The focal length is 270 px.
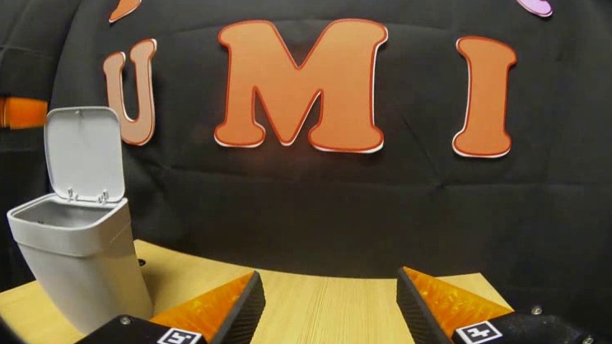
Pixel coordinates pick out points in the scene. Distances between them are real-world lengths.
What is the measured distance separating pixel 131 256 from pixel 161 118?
0.370 meters

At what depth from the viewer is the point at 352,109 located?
484 millimetres

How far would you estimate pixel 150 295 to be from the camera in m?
0.461

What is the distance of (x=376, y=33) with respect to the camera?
0.435 m

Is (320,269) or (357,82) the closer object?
(357,82)

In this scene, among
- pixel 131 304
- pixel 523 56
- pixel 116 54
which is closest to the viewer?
pixel 131 304

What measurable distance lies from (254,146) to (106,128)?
0.312 m

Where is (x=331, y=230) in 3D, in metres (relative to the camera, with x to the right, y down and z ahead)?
(0.057, 0.152, 0.584)

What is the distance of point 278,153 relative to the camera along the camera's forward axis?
537 millimetres

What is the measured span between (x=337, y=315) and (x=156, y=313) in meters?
0.376

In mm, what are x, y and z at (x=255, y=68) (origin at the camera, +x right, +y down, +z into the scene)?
(-104, -234, 487)

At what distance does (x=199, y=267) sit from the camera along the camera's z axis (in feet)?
2.068

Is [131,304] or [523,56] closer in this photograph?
[131,304]

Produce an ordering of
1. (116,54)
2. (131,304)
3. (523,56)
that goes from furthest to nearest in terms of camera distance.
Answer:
(116,54) → (523,56) → (131,304)

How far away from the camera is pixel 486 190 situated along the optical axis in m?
0.496

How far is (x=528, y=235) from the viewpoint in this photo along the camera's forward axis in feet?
1.677

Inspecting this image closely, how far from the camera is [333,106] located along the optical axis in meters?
0.488

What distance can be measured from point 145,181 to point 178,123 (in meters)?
0.224

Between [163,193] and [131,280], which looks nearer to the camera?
[131,280]

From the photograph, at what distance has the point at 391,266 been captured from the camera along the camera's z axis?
599mm

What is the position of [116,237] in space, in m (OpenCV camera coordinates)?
(-0.301, 0.122, 0.326)

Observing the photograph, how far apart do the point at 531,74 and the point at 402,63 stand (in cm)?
33.5

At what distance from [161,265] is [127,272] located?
0.298m
